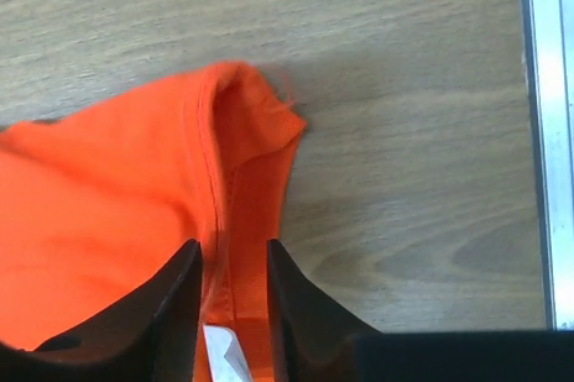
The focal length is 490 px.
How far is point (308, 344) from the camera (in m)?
0.073
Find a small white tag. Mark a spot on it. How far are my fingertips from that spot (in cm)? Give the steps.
Where the fingertips would meet: pixel (232, 251), depth ≈ 14.9 cm
Small white tag: pixel (229, 366), depth ≈ 18.1 cm
Ahead = object depth − fingertip depth = 18.1 − 14.9 = 3.2 cm
Right of the fingertips ≈ -0.2 cm
Down from the fingertips ≈ 4.7 cm
Total distance = √(ahead² + right² + down²) = √(3.2² + (-0.2)² + 4.7²) = 5.7 cm
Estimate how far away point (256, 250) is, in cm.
18.1
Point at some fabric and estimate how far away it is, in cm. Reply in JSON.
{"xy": [6, 234], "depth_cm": 19.6}
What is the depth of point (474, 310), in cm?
17.9
